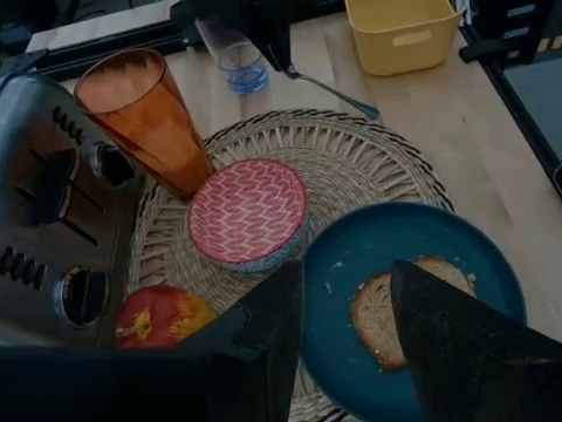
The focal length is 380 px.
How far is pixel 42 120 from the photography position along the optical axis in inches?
14.42

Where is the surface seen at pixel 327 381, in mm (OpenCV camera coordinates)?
(39, 142, 311)

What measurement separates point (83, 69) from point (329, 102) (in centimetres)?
44.5

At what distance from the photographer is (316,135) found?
0.484 metres

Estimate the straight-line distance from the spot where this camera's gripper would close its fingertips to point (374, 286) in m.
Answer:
0.255

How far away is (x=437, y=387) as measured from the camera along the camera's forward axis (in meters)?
0.074

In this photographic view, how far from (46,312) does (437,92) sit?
0.492m

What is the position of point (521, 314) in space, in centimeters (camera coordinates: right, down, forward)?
(19.7, 8.5, 29.1)

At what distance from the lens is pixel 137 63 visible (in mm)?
379

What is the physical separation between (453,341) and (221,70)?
554 mm

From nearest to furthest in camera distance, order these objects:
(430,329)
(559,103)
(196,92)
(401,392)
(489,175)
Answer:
(430,329), (401,392), (489,175), (196,92), (559,103)

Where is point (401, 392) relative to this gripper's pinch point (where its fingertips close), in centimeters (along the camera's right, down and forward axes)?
(7.7, 12.8, 19.3)

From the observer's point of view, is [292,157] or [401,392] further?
[292,157]

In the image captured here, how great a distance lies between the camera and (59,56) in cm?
70.3

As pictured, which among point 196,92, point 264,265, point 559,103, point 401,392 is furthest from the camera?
point 559,103

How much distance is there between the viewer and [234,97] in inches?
22.46

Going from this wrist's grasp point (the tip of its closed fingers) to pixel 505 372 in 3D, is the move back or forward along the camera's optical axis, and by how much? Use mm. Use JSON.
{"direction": "back", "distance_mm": 57}

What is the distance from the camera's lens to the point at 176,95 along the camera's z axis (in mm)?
380

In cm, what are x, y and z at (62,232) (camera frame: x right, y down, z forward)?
(-19.4, 2.0, 35.9)

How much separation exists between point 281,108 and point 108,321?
1.109 feet

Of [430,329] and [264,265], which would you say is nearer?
[430,329]

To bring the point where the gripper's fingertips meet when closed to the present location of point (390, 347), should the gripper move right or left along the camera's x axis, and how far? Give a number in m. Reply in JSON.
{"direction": "right", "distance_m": 0.073}

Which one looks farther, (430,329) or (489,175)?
(489,175)

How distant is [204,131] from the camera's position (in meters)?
0.544

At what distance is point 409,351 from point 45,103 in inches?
15.79

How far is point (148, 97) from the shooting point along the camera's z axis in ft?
1.132

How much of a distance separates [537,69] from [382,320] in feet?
6.537
